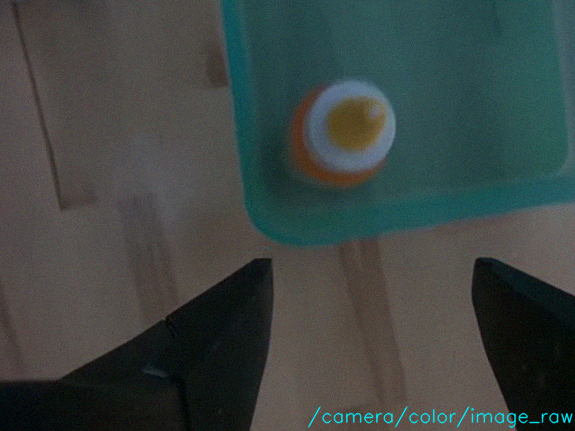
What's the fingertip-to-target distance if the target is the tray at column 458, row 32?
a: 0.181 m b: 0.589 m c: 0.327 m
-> a
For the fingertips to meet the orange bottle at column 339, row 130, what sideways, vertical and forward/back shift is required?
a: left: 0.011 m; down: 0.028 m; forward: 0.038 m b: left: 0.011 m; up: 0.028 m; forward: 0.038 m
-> b
